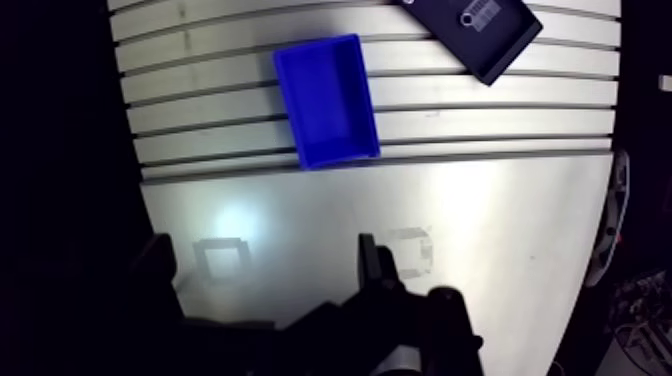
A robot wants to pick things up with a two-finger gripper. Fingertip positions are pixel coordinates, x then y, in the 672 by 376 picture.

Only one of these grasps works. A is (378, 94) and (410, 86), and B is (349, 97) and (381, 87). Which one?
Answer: B

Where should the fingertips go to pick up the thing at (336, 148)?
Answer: [[283, 113], [305, 108]]

